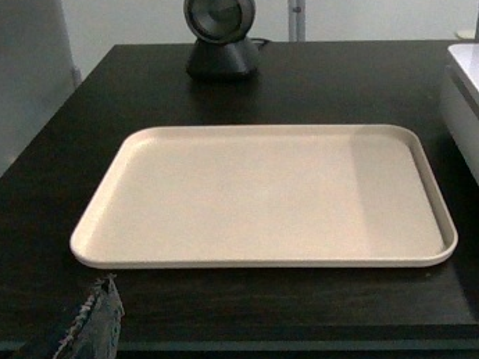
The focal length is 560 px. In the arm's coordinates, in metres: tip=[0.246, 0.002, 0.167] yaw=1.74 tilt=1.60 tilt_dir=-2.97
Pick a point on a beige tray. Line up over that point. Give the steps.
Beige tray: at (297, 194)
Spot straight below the gripper: below the picture
Gap right in the picture: about -0.004 m
Gap up in the picture: about 0.355 m
Picture right, in the arm's axes = (cos(yaw), sin(yaw)) = (cos(1.74), sin(1.74)) = (-0.168, 0.986)
Picture up, in the arm's axes = (-sin(yaw), cos(yaw)) = (-0.986, -0.168)
Move = gap right * picture right + gap up * picture up = -0.004 * (-0.168, 0.986) + 0.355 * (-0.986, -0.168) = (-0.349, -0.064) m
Target = tip + move = (0.246, 0.002) + (-0.349, -0.064) = (-0.103, -0.062) m
Distance to move = sqrt((-0.349)^2 + (-0.064)^2) = 0.355 m
Lined up before moving (within 0.02 m)? 0.355 >= 0.02, so no
